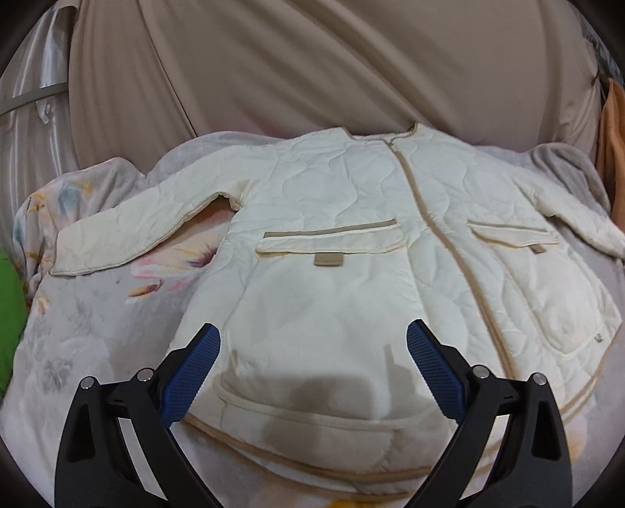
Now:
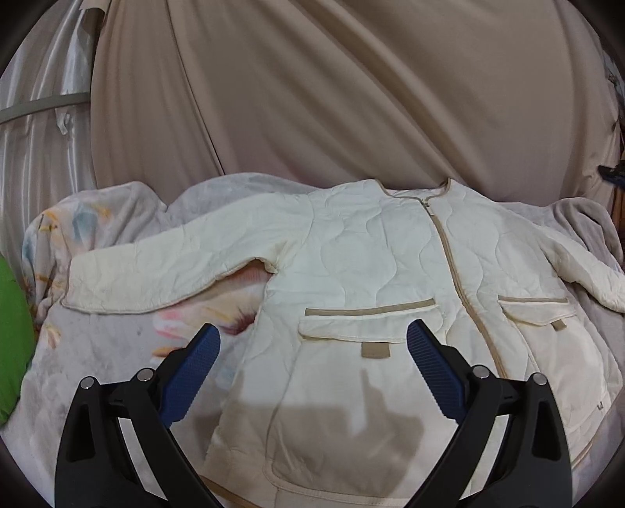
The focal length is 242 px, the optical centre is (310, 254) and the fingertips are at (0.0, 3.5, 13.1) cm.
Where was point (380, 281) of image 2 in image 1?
[339, 206]
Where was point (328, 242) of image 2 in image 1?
[290, 178]
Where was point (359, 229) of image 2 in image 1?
[321, 166]
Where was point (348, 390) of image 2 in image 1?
[300, 294]
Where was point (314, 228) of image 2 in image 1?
[278, 168]
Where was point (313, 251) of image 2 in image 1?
[275, 186]
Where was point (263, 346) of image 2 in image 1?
[221, 265]
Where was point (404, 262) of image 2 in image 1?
[365, 190]
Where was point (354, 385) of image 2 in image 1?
[306, 290]
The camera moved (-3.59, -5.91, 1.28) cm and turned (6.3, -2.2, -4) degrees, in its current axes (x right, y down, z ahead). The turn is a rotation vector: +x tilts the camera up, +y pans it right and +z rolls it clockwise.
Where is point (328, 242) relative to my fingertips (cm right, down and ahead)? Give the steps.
Same point in image 1: (290, 178)
Lens distortion: too large to triangulate
Depth by eye ~ 35.1 cm
Right of the camera = (x - centre x) * depth / focal length = (328 - 310) * 35.1 / 242 = 2.6 cm
Down from the camera = (y - centre y) * depth / focal length = (242 - 254) * 35.1 / 242 = -1.7 cm
Offset = (right, down, depth) - fingertips = (2.6, -1.7, 35.1) - (0.0, 3.5, 13.1) = (2.6, -5.2, 22.0) cm
If I closed now, would that point be between the fingertips? no
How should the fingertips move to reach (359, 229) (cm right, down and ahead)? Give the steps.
Same point in image 1: (321, 166)
Lens distortion: too large to triangulate
Depth by eye ~ 37.0 cm
Right of the camera = (x - centre x) * depth / focal length = (359 - 310) * 37.0 / 242 = 7.5 cm
Down from the camera = (y - centre y) * depth / focal length = (229 - 254) * 37.0 / 242 = -3.8 cm
Offset = (right, down, depth) - fingertips = (7.5, -3.8, 37.0) - (0.0, 3.5, 13.1) = (7.5, -7.3, 23.9) cm
If I closed now, would that point be between the fingertips? no
